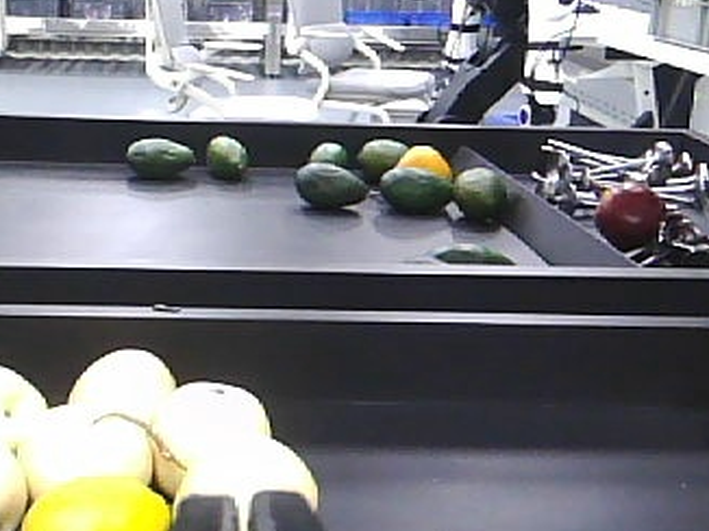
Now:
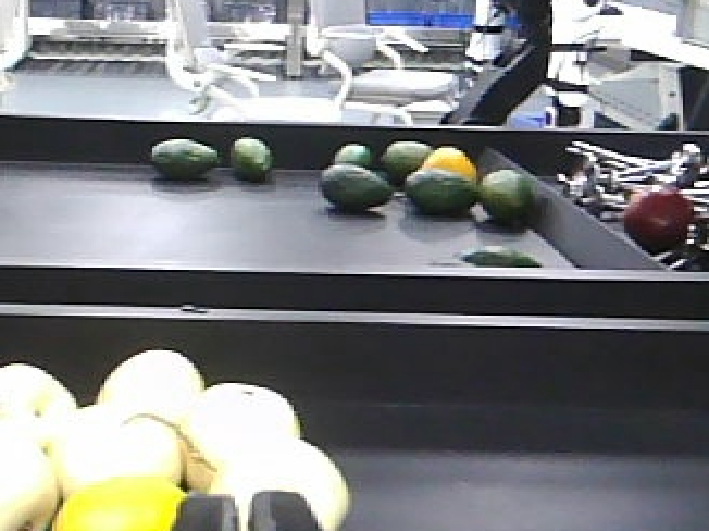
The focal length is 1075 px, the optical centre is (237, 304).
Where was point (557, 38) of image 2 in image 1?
[533, 36]
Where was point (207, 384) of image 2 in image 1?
[178, 383]
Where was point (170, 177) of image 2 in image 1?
[146, 176]
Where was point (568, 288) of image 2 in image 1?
[540, 285]
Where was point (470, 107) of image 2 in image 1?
[447, 106]
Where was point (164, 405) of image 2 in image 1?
[134, 405]
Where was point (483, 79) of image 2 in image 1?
[460, 78]
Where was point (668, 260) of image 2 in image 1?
[639, 257]
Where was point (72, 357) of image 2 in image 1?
[43, 358]
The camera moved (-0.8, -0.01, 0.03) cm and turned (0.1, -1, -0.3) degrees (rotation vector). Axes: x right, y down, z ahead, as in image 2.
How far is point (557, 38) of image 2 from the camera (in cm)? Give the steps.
In image 1: (533, 36)
Lens distortion: small
Corrected for the turn = (533, 36) rotated by (-0.1, 1, 0.3) degrees = (555, 38)
Parallax in x = 555 − 557 = -2 px, too small to triangulate
Estimated depth ≈ 234.1 cm
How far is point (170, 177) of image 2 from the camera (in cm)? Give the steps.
In image 1: (146, 176)
Lens distortion: small
Corrected for the turn = (146, 176) rotated by (-0.1, 1, 0.3) degrees = (166, 178)
Parallax in x = 166 − 170 = -4 px, too small to triangulate
Estimated depth ≈ 154.8 cm
